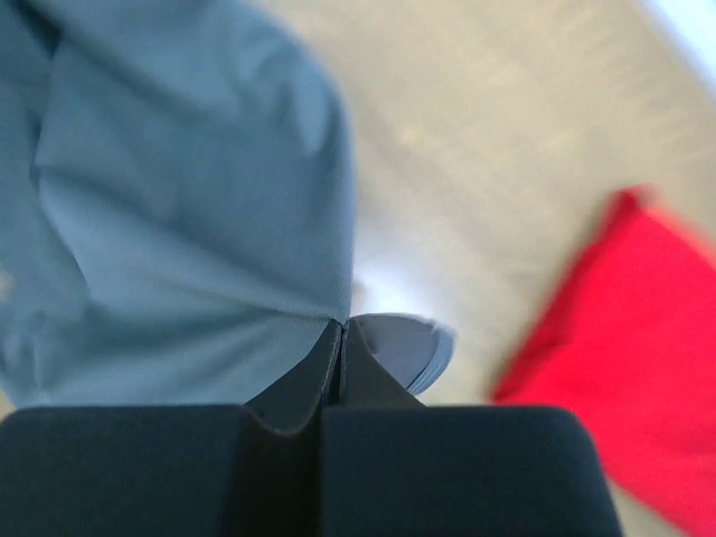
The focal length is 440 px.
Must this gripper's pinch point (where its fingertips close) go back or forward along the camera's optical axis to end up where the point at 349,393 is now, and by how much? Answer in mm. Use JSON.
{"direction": "back", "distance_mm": 64}

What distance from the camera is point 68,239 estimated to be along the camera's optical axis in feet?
0.823

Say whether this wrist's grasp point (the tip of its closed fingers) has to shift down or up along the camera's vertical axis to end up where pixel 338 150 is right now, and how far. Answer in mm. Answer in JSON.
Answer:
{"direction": "up", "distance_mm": 94}

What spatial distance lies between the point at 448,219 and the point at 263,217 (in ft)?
0.488

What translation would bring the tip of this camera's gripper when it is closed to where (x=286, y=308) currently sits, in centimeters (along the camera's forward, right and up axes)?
(11.8, -3.9, -0.3)

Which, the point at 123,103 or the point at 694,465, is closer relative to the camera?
the point at 123,103

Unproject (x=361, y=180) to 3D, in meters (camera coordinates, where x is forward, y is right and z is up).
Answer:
(0.330, 0.001, 0.068)

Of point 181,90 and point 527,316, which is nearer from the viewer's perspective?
point 181,90

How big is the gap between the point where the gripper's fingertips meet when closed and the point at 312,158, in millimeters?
151

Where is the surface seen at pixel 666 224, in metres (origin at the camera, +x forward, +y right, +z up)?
(0.341, 0.239, 0.037)

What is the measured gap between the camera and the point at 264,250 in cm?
26.5

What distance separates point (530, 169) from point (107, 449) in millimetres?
368

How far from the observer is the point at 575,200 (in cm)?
36.1

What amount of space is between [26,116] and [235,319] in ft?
0.548

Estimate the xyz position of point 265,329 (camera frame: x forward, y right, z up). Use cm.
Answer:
(26.9, -5.8, -3.6)

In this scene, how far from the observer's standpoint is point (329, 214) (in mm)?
270

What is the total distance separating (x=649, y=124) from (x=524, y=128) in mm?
116

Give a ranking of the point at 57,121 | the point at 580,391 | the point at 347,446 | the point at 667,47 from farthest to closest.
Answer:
the point at 667,47 → the point at 580,391 → the point at 57,121 → the point at 347,446

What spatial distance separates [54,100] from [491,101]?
0.971 feet

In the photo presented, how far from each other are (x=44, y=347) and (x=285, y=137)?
0.635ft

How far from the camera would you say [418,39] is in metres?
0.330

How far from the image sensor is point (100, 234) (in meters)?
0.247

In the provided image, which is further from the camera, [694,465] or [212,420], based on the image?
[694,465]

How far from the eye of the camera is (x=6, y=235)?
0.256 metres

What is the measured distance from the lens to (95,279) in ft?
0.837

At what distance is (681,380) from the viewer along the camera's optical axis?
35.9cm

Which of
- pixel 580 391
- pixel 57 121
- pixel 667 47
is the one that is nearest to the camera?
pixel 57 121
